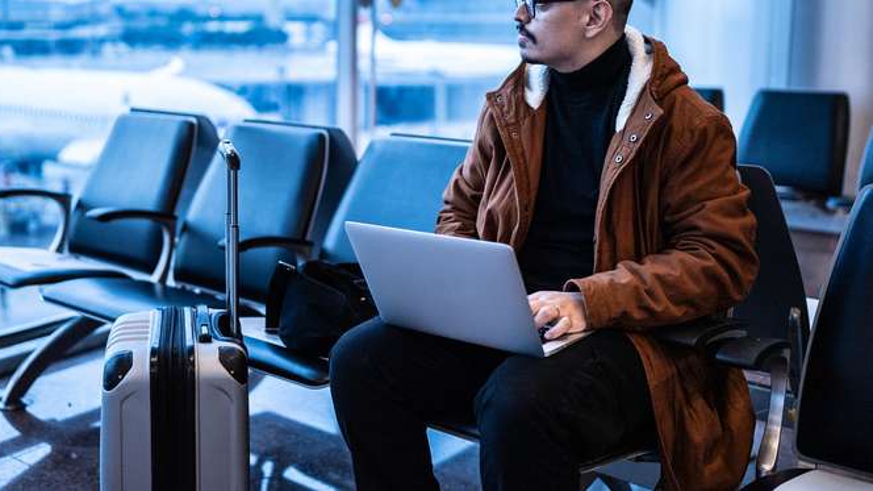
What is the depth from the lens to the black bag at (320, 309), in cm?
225.4
